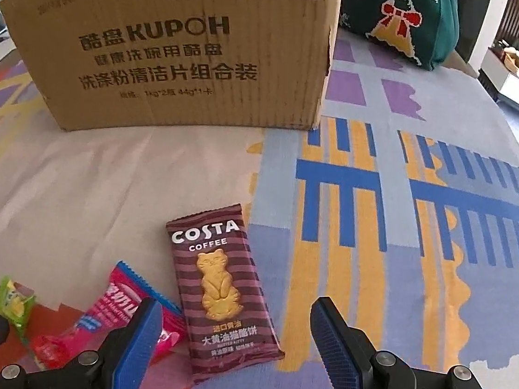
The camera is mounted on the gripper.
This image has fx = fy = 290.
Input: open gripper how much for the maroon Costa packet?
a. 15 centimeters b. 8 centimeters c. 4 centimeters d. 29 centimeters
Output: c. 4 centimeters
Input: What is the distance between the box at column 215, row 25 and the maroon Costa packet at column 226, row 311, measured point to point?
a. 16 centimeters b. 8 centimeters
Output: a. 16 centimeters
Input: Depth estimate for the maroon Costa packet, please.
a. 29 centimeters b. 13 centimeters
Output: b. 13 centimeters
Input: Estimate how far from the lens the box is.
a. 21 centimeters b. 32 centimeters c. 13 centimeters
Output: c. 13 centimeters
